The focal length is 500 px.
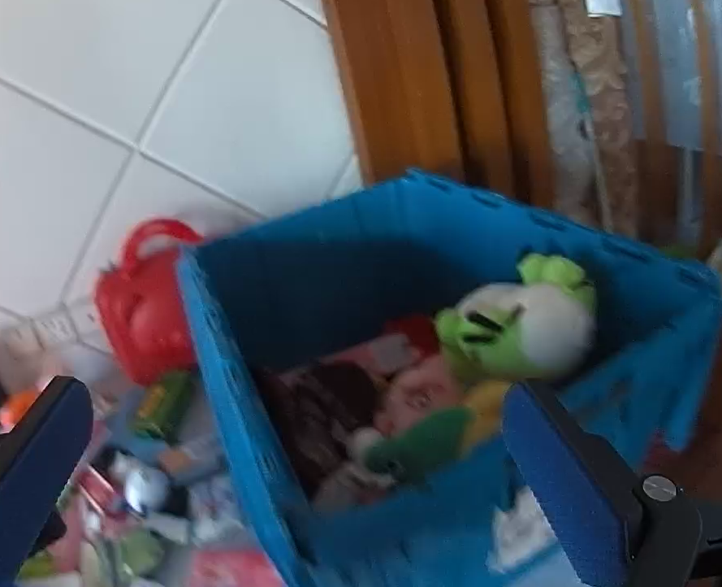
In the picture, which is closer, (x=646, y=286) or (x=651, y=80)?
(x=646, y=286)

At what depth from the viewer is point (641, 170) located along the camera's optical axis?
1.30 meters

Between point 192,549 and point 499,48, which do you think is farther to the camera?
point 499,48

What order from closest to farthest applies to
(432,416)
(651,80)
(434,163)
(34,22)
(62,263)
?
(432,416)
(34,22)
(62,263)
(434,163)
(651,80)

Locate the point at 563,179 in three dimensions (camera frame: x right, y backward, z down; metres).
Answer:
(0.523, -1.184, -0.275)

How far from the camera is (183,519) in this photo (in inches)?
23.47

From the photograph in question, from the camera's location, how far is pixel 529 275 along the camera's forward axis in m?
0.49

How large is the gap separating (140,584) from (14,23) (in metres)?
0.93

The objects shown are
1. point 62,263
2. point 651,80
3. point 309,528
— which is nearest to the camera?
point 309,528

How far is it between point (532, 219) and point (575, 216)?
78.4 centimetres

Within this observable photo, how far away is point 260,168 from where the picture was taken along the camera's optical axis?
98.0 cm

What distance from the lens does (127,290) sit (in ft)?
2.68

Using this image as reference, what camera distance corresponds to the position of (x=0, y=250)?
0.79m

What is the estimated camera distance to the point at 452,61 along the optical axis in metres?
0.92

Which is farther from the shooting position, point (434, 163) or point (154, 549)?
point (434, 163)

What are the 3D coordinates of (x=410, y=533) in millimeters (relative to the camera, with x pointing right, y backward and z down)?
(33, -279, 146)

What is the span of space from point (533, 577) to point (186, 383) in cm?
65.9

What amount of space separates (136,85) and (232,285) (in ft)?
1.43

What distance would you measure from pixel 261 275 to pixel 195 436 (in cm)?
29.4

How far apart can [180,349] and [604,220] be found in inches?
43.87

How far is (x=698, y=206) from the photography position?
50.62 inches

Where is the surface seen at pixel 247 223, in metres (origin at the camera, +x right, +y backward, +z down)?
(-0.235, -1.011, -0.144)

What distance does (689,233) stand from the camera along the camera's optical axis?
1.36 m
